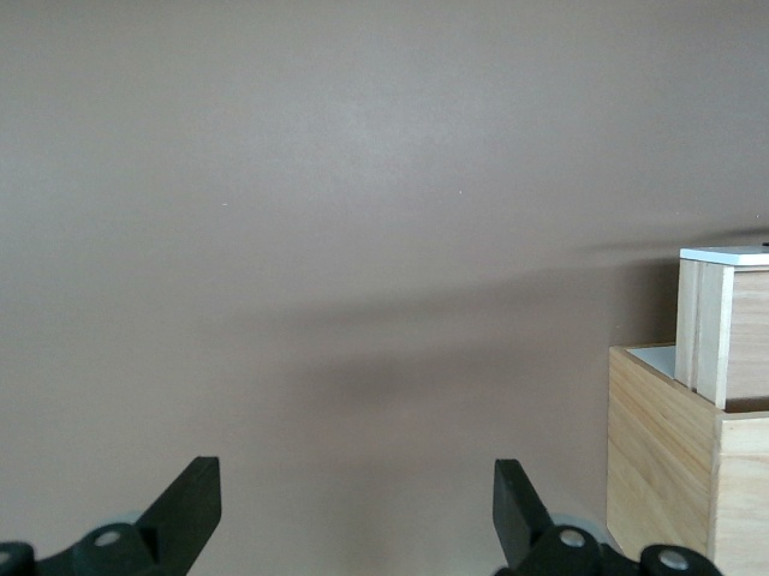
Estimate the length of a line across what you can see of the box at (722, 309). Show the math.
Real size ≈ 13.7 cm
Edge pixels: (722, 248), (722, 407)
Size in the image = 407 - 248 = 159 px
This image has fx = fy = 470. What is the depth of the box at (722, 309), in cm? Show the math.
Depth = focal length × real size / size in the image = 470 × 13.7 / 159 = 40.5 cm
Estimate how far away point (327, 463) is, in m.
0.61
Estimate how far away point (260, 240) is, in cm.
55.3
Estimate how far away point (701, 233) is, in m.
0.55
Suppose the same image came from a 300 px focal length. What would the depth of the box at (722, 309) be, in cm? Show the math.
Depth = focal length × real size / size in the image = 300 × 13.7 / 159 = 25.8 cm
